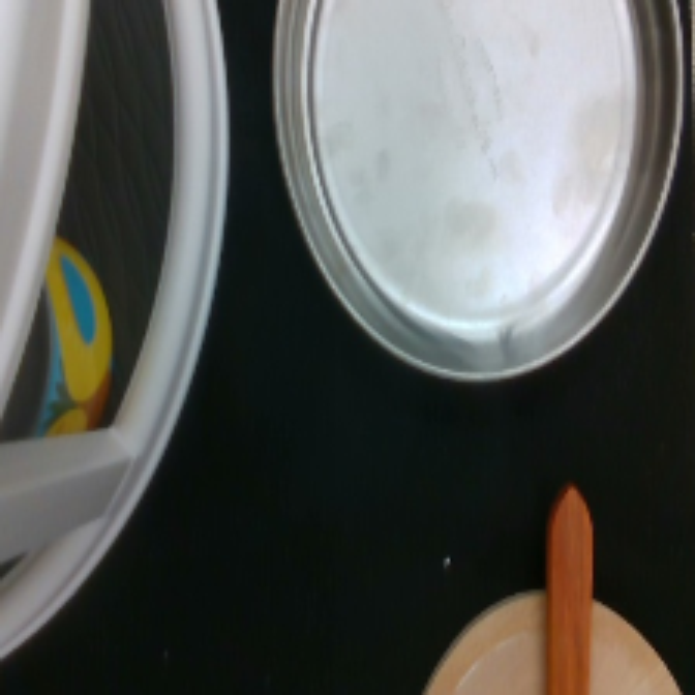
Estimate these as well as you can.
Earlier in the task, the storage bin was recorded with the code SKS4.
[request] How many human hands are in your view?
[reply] There are no human hands in view.
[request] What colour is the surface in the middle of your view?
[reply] The surface is black.
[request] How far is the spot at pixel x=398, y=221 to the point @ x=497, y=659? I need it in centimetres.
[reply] 12.8 centimeters
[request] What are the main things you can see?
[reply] metal pan, pointed wooden stick, pale round piece, white curved frame, yellow and blue object
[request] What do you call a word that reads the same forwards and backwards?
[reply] a palindrome
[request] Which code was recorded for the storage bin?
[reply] SKS4
